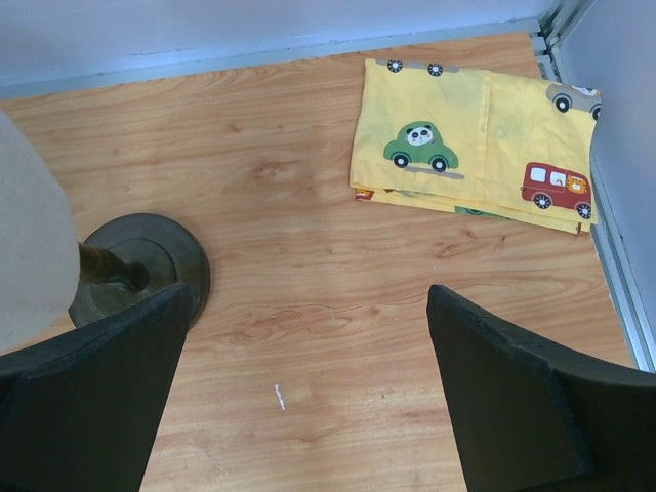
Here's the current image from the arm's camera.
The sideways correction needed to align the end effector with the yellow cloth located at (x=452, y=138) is 6in to the right.
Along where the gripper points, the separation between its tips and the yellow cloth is 13in.
